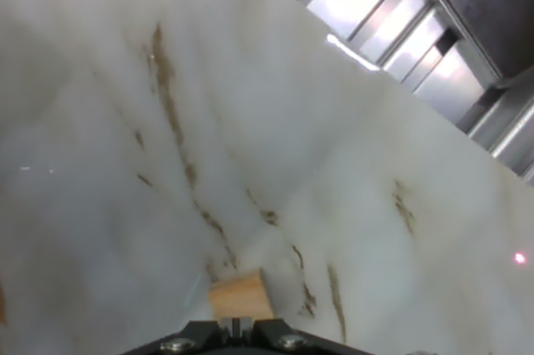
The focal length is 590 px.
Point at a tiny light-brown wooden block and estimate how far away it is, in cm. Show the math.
Pixel: (238, 296)
Endpoints: (215, 309), (266, 294)
Size in the image = sqrt((266 - 215)**2 + (309 - 294)**2) = 53 px
True size ~ 2.8 cm
Distance from the camera = focal length * true size / size in the image = 590 * 2.8 / 53 = 31.2 cm
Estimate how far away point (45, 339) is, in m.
0.342
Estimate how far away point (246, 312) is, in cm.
30.8
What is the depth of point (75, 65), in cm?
34.3
